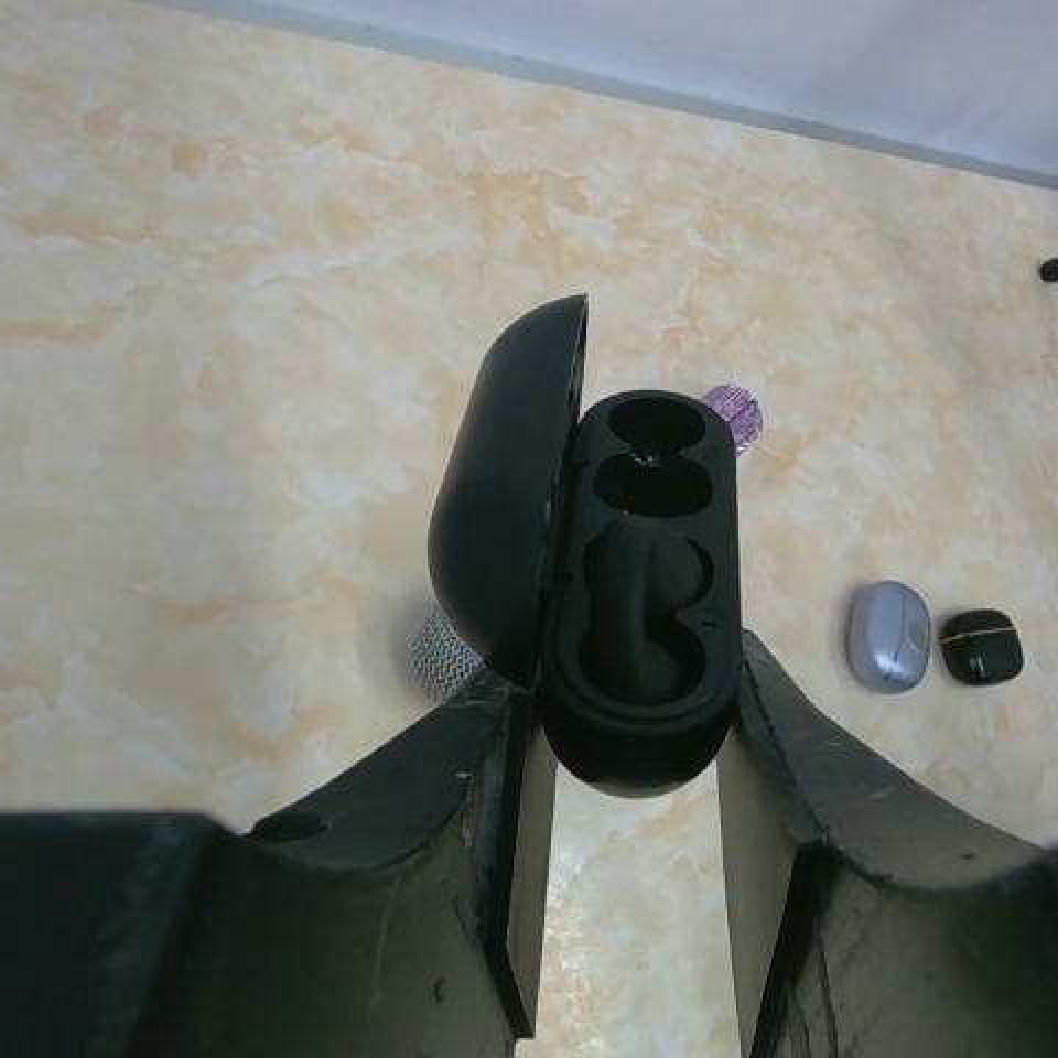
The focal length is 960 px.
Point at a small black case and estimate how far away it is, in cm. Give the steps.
Position in the image: (984, 655)
Edges: (980, 611), (980, 684)
Span in the image = 684 - 611 = 73 px
Actual span ≈ 4.3 cm
Depth = focal length · actual span / span in the image = 960 · 4.3 / 73 = 56.5 cm
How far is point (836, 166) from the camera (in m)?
0.70
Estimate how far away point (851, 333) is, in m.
0.63
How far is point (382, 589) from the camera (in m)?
0.41
